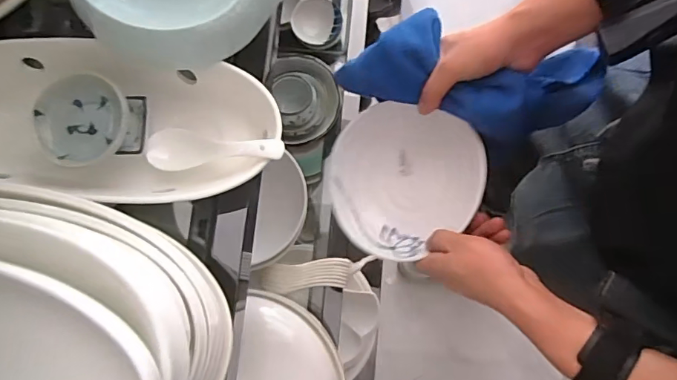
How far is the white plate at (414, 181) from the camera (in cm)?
55.1
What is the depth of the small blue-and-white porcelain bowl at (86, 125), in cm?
41.6
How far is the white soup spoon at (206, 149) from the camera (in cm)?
42.0
